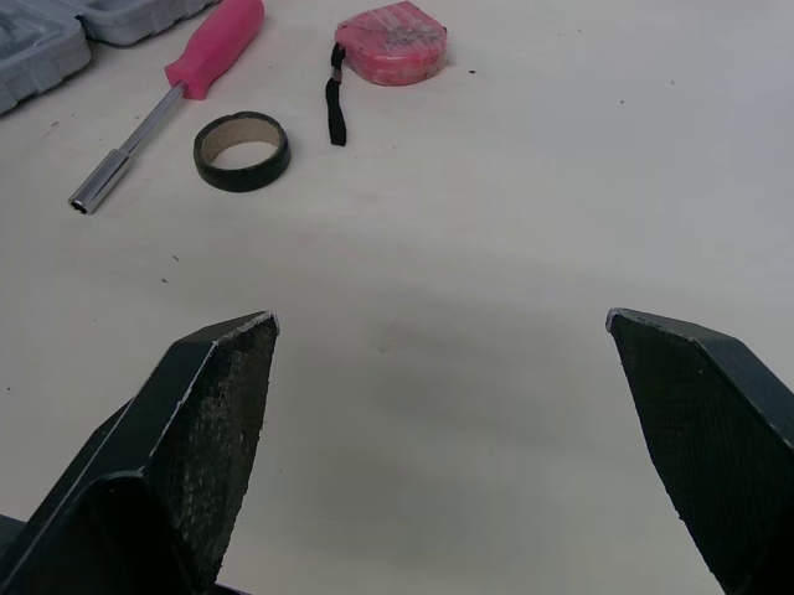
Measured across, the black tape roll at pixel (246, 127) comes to 1.7 in.
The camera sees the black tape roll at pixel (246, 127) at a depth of 9.6 in.
